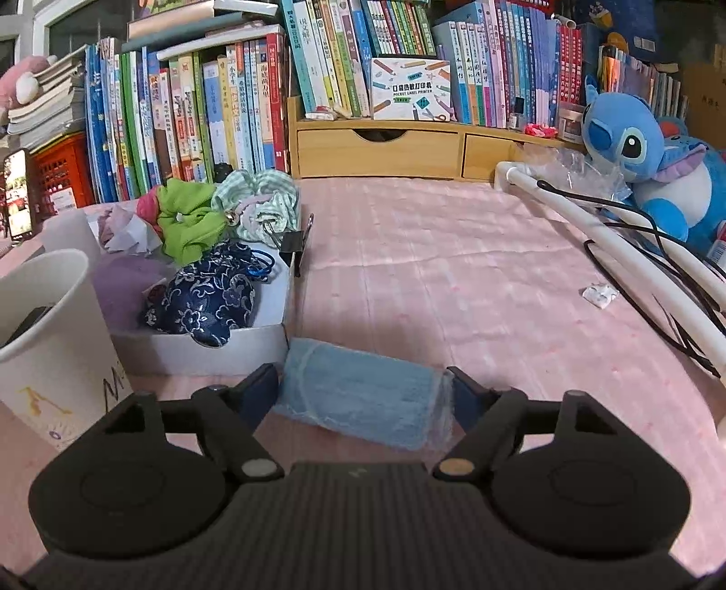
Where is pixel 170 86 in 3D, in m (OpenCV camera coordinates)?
(-0.297, -0.319, 0.399)

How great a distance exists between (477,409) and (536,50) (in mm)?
579

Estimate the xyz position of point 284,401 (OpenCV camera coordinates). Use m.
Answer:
(-0.030, 0.045, 0.129)

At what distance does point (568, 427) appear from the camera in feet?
0.214

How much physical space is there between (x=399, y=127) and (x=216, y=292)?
37.0 cm

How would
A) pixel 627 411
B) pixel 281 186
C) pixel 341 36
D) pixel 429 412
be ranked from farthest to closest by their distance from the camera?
1. pixel 341 36
2. pixel 281 186
3. pixel 627 411
4. pixel 429 412

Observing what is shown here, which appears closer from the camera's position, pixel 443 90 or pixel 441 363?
pixel 441 363

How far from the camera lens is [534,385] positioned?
164 millimetres

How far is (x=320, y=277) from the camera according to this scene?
25.4 cm

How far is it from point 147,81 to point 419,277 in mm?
510

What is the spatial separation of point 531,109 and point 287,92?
0.390 m

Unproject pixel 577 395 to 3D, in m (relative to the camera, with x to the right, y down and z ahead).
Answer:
(0.063, 0.031, 0.080)

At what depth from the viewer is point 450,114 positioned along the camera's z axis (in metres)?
0.438

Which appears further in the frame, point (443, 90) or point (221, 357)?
point (443, 90)

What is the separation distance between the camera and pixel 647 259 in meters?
0.213

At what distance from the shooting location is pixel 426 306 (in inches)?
8.83

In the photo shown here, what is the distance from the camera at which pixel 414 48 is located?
1.407 ft

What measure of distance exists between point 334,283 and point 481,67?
1.350 ft

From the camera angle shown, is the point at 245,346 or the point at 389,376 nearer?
the point at 389,376

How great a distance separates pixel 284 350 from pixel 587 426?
13.7 centimetres

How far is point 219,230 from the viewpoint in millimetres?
251

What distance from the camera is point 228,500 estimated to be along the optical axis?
4.7cm

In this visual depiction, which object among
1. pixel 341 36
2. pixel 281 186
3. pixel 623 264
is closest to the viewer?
pixel 623 264
